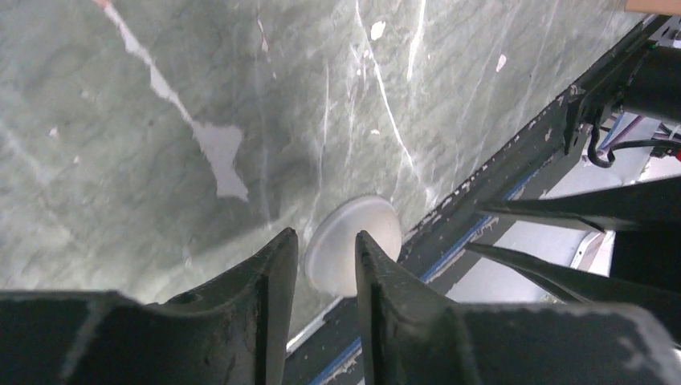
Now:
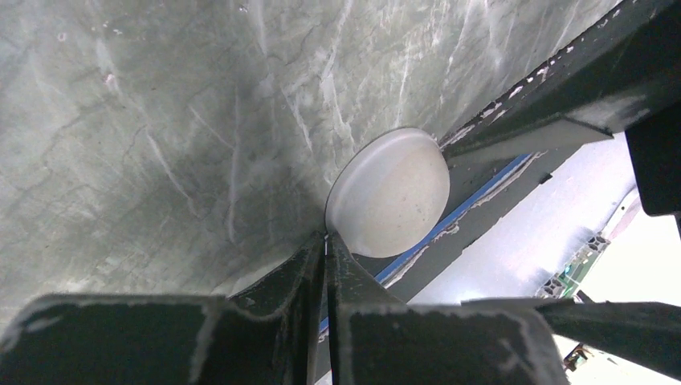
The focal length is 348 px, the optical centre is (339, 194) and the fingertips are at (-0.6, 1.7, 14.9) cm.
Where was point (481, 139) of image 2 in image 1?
[424, 236]
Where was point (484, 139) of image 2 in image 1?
[426, 236]
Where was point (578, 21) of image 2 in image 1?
[486, 151]
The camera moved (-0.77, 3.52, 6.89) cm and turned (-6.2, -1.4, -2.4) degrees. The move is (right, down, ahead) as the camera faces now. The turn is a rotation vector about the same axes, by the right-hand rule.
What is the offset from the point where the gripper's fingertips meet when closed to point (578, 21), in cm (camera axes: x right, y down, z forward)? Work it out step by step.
Match in image 1: (486, 151)
Lens distortion: small
With the camera's turn undone = (486, 151) rotated by (6.2, 1.4, 2.4) degrees = (502, 118)
Disparity in y = 118 - 21 = 97 px
Pixels from centre = 118 - 194 = -76 px
Depth = (focal length * move down - pixels from centre * move ahead) / disparity = (348 * 3.52 - (-76) * 6.89) / 97 = (1224.96 - (-523.64)) / 97 = 1748.6 / 97 = 18.0 cm
Right of the camera ≈ 12.6 cm
Down from the camera ≈ -9.2 cm
From the fingertips = (right, down, depth) - fingertips = (12.6, -9.2, 18.0) - (-0.6, 1.7, 14.9) = (13.2, -10.9, 3.1) cm
Would closing now pinch that exact spot? no
